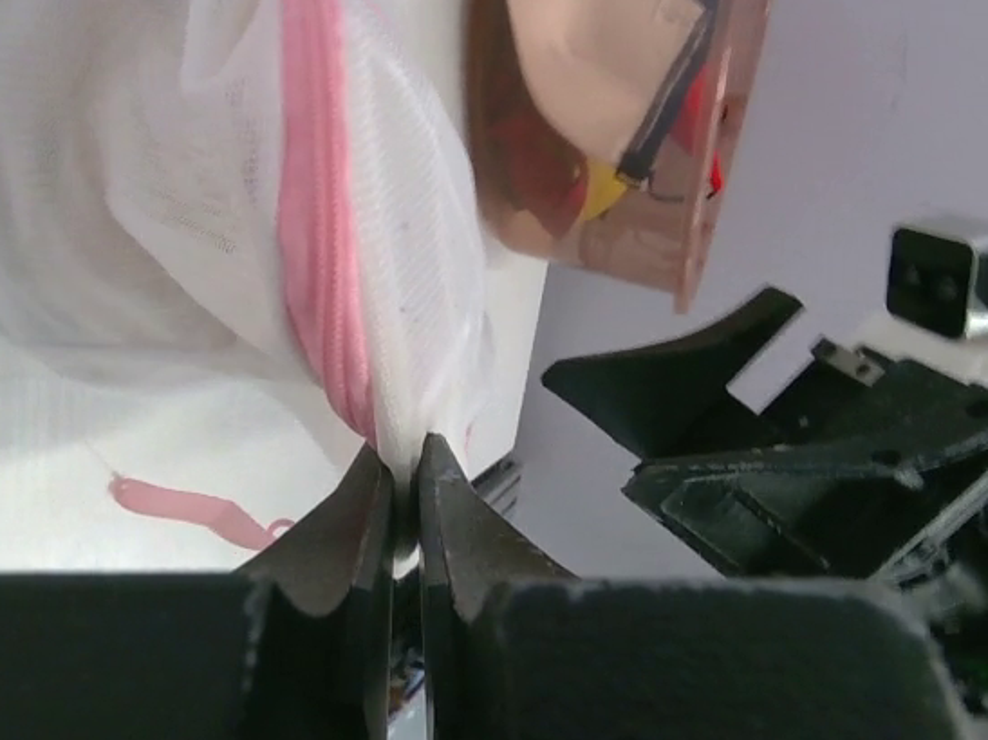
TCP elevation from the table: 13.3 cm
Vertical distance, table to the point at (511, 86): 3.1 cm
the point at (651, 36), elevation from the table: 10.5 cm
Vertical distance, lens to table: 18.9 cm
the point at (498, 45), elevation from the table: 2.3 cm
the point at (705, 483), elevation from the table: 19.2 cm
